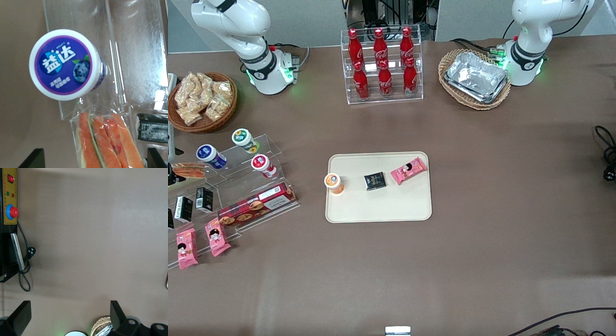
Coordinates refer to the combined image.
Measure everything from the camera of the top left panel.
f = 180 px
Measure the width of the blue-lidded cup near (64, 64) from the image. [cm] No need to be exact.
5 cm
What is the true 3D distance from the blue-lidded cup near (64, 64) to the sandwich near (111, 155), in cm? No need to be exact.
8 cm
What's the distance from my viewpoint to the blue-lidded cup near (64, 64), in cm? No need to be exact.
13 cm
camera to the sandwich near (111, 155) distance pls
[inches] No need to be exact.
6 in
